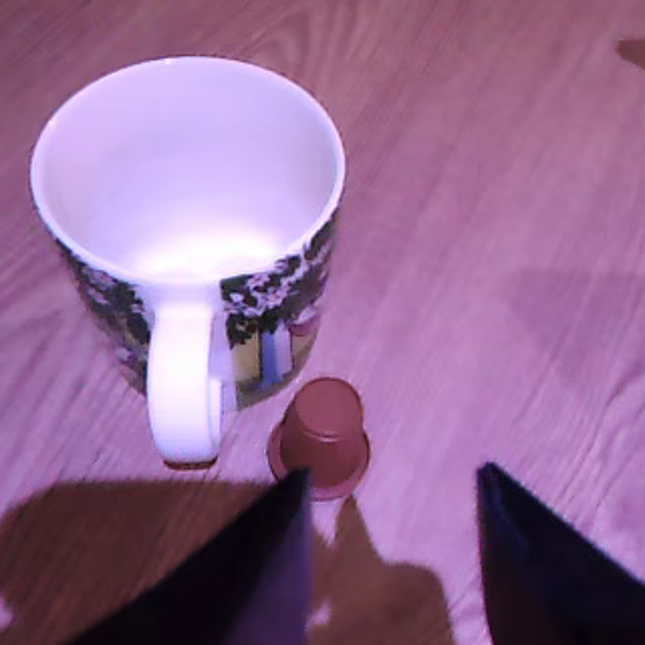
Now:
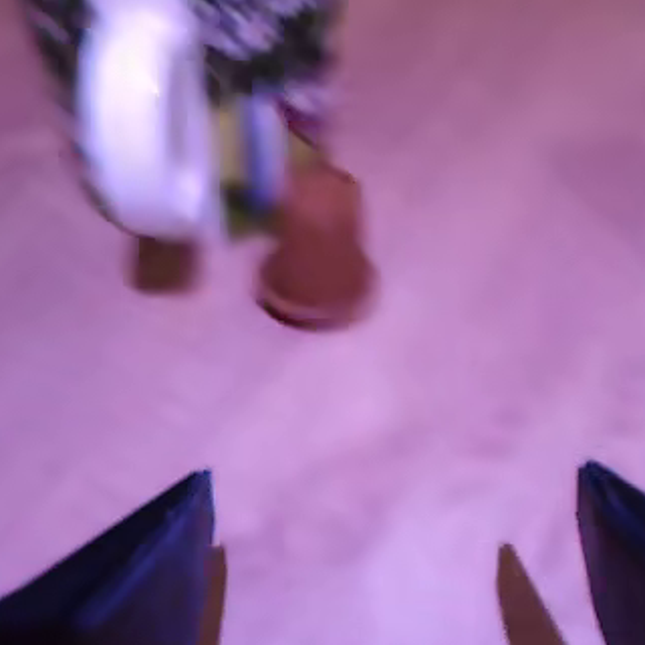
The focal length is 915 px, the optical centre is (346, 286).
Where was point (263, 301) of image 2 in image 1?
[275, 469]
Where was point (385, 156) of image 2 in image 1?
[367, 301]
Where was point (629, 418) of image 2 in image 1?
hidden
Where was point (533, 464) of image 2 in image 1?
hidden
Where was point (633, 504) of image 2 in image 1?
on the gripper
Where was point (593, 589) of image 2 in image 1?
on the gripper
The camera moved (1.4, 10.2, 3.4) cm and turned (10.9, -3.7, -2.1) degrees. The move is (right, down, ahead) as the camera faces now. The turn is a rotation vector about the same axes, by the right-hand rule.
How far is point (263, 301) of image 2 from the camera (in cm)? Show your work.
Same point in image 1: (275, 469)
Lens distortion: small
Corrected for the turn = (275, 469) rotated by (-10.9, 3.7, 2.1) degrees = (322, 657)
Parallax in y = 657 - 301 = 356 px
Pixels from centre = 657 - 286 = 371 px
Depth = (focal length × move down - pixels from centre × move ahead) / parallax = (915 × 10.2 - 371 × 3.4) / 356 = (9333 - 1261.4) / 356 = 8071.6 / 356 = 22.7 cm
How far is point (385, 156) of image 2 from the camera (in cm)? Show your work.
Same point in image 1: (367, 301)
Lens distortion: small
Corrected for the turn = (367, 301) rotated by (-10.9, 3.7, 2.1) degrees = (424, 480)
Parallax in y = 480 - 156 = 324 px
Pixels from centre = 480 - 286 = 194 px
Depth = (focal length × move down - pixels from centre × move ahead) / parallax = (915 × 10.2 - 194 × 3.4) / 324 = (9333 - 659.6) / 324 = 8673.4 / 324 = 26.8 cm
